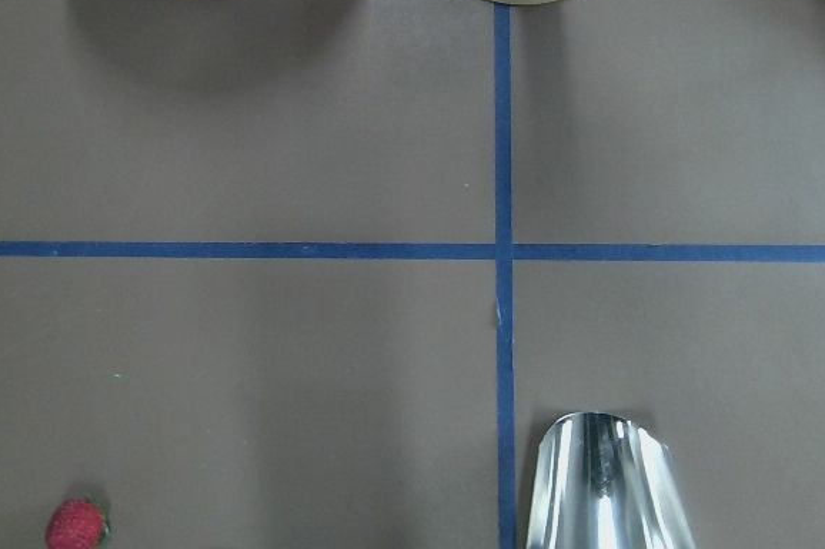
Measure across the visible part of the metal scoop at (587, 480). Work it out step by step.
Physical size ~ 7.7 cm
Endpoints: (534, 480), (675, 480)
Apparent size = 675 - 534 = 141 px
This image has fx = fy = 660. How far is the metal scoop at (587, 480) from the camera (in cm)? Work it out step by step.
Depth = focal length * physical size / apparent size = 660 * 7.7 / 141 = 36.0 cm
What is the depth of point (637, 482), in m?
0.36
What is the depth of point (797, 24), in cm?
40.1
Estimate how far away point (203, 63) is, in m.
0.43
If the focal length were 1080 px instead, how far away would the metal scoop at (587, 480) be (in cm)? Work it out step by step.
Depth = focal length * physical size / apparent size = 1080 * 7.7 / 141 = 59.0 cm
